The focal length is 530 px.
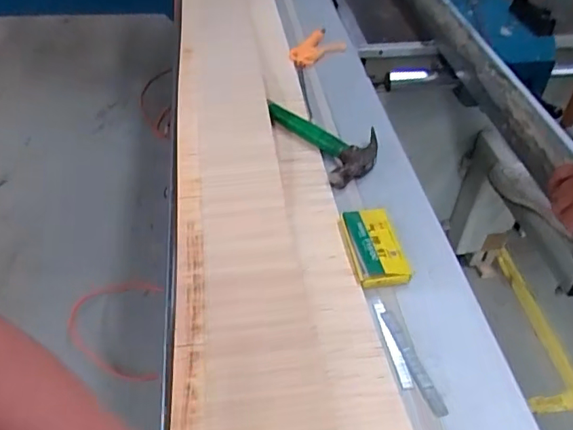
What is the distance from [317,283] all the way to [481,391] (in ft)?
0.721

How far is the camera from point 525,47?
3.558 feet

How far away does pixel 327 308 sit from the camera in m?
0.638

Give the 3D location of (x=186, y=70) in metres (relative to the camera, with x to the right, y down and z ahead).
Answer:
(-0.195, -0.283, 1.034)

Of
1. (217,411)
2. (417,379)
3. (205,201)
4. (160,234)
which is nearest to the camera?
(217,411)

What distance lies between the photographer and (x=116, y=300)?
1.702m

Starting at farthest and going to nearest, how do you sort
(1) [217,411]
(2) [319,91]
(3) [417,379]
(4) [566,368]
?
(4) [566,368] → (2) [319,91] → (3) [417,379] → (1) [217,411]

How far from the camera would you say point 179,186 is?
806mm

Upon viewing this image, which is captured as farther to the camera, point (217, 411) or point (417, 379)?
point (417, 379)

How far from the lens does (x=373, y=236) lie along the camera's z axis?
72.0cm

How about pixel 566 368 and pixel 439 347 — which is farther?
pixel 566 368

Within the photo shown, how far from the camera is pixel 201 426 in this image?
0.517 meters

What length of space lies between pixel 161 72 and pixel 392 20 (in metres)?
1.543

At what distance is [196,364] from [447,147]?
1.085 metres

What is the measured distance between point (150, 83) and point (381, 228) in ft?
6.609

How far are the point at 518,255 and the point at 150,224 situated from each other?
139.3cm

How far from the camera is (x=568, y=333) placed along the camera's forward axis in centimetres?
175.3

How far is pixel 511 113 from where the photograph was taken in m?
0.899

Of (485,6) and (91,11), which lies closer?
(485,6)

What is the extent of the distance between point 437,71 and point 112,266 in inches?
63.73

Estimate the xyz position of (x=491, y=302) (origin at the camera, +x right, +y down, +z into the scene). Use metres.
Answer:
(0.674, 0.289, 1.775)

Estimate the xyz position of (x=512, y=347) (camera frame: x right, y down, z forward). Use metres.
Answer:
(0.705, 0.415, 1.686)

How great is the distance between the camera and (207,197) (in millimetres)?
789
